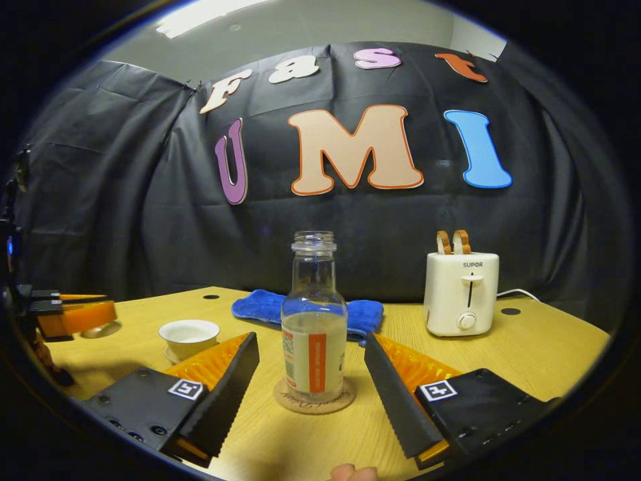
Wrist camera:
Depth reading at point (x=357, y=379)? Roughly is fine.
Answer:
Roughly 0.25 m.
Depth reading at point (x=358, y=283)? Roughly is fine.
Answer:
Roughly 0.63 m.
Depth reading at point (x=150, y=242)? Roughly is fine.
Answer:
Roughly 0.84 m.
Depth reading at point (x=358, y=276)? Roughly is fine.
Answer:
Roughly 0.63 m.
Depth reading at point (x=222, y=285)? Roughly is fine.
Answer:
Roughly 0.79 m.
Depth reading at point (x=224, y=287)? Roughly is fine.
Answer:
Roughly 0.78 m.
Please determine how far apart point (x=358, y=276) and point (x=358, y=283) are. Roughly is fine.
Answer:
0.03 m
